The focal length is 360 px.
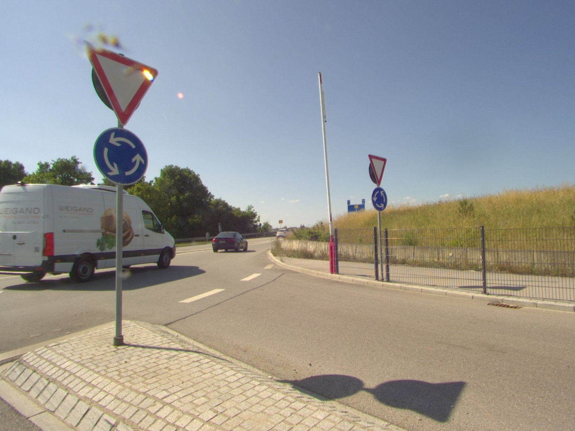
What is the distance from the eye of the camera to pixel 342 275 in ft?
33.1

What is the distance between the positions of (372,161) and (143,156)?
5.97 meters

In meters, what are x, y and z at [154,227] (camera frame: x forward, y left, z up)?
(13.24, 4.76, -0.42)

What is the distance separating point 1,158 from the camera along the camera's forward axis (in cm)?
5913

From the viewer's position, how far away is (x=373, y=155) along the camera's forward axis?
28.8 ft

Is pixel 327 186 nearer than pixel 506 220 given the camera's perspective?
Yes

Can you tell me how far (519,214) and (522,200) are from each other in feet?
6.80

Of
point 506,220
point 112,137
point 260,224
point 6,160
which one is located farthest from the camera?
point 260,224

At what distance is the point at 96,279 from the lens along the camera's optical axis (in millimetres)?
10670

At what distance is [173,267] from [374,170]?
876cm

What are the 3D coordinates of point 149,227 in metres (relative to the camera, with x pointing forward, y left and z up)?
(13.06, 4.87, -0.41)

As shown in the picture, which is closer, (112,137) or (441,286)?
(112,137)

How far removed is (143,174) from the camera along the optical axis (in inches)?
163

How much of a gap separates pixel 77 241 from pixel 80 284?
1166 millimetres

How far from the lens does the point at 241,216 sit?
2702 inches

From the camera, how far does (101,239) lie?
1093cm

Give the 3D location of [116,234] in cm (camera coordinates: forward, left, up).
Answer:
(1147, 529, -58)

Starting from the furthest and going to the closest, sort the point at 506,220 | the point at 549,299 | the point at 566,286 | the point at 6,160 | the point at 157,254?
the point at 6,160, the point at 506,220, the point at 157,254, the point at 566,286, the point at 549,299

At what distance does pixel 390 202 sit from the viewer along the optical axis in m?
9.02

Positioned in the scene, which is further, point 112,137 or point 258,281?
point 258,281

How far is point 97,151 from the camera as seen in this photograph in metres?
3.76

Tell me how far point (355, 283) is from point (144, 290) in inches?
200

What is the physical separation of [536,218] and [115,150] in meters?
16.9
